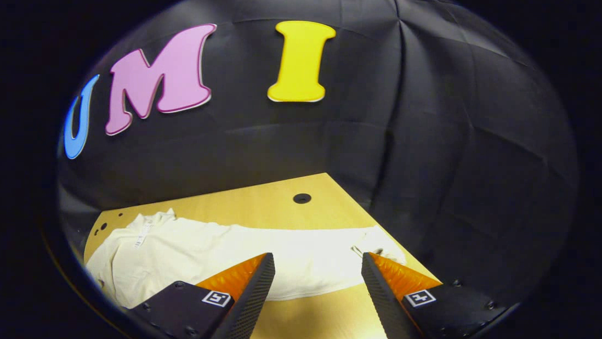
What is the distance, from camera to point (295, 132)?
1.653 ft

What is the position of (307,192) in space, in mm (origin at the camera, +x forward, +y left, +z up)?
(502, -20, -75)

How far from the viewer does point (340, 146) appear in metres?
0.578

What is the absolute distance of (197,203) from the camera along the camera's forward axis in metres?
0.470

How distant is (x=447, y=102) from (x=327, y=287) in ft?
2.123

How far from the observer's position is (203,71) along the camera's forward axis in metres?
0.314

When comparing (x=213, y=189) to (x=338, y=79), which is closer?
(x=338, y=79)

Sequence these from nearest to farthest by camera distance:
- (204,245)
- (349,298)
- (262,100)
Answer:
(349,298), (204,245), (262,100)

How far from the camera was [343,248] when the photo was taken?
295mm

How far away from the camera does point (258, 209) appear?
17.24 inches

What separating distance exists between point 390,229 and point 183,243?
2.385ft

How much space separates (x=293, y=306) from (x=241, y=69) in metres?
0.559

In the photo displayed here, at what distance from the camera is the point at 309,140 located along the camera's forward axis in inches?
20.98

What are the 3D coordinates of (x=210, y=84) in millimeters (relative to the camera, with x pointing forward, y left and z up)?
(343, 226, 241)

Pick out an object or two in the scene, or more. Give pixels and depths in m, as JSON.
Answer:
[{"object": "table", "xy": [270, 203], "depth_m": 0.462}, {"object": "garment", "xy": [193, 252], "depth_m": 0.281}]

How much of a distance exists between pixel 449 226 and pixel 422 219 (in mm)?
118

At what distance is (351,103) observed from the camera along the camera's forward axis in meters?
0.505

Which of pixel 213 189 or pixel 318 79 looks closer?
pixel 318 79
